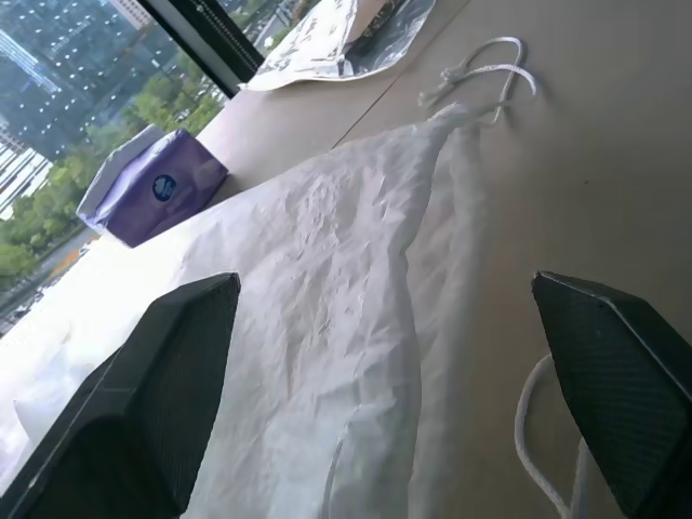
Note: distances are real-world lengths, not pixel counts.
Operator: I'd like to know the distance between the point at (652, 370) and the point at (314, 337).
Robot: 92 mm
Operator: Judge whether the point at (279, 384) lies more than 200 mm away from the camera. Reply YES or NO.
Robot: NO
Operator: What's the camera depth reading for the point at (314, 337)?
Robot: 136 mm
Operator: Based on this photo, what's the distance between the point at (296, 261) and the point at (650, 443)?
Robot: 114 mm
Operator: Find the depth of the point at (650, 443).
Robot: 62 mm
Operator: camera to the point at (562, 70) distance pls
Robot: 221 mm
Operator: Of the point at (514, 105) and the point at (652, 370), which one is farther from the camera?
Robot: the point at (514, 105)
